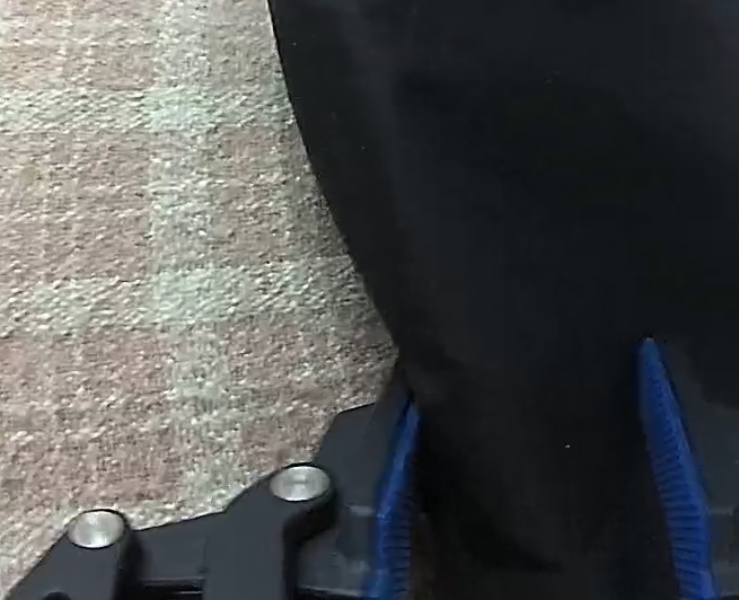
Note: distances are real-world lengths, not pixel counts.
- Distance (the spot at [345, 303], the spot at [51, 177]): 6 cm
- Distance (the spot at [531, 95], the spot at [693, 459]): 8 cm
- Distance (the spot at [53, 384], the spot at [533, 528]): 8 cm
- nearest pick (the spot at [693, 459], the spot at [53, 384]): the spot at [693, 459]
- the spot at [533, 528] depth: 11 cm
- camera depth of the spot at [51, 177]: 13 cm
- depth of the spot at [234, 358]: 13 cm
